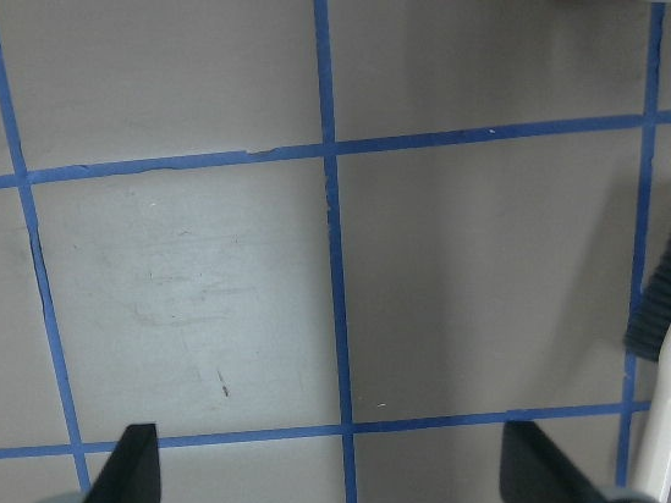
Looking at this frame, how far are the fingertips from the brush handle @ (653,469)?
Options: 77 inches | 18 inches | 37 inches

18 inches

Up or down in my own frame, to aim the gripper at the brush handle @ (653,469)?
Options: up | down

down

